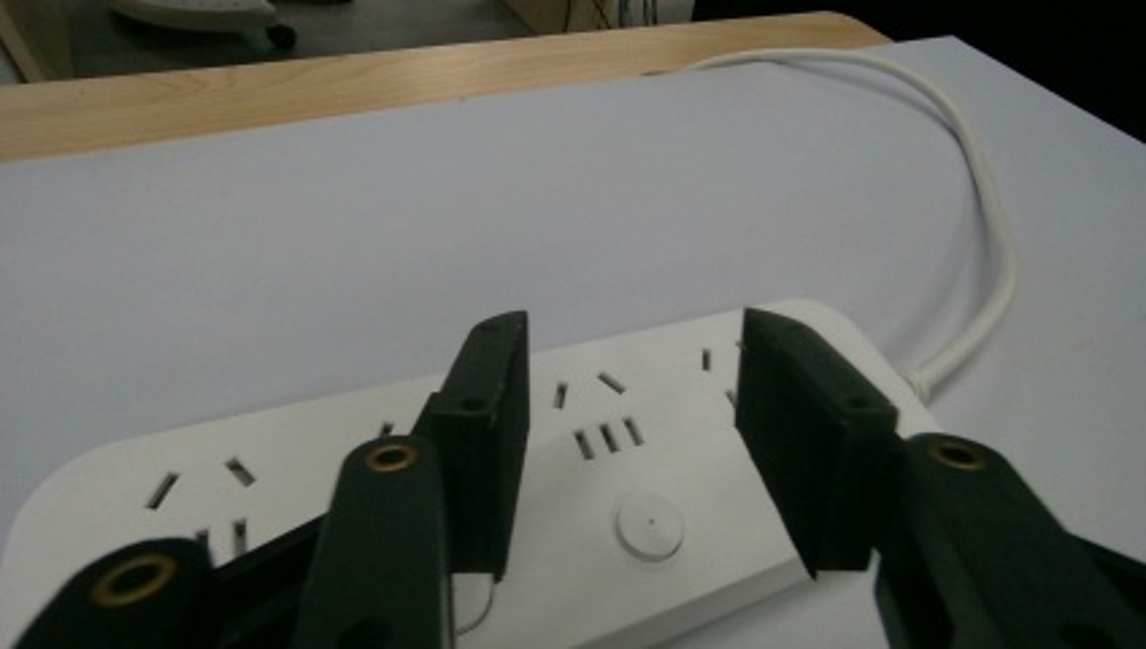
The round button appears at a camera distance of 4.9 in.
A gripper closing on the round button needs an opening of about 0.5 in.
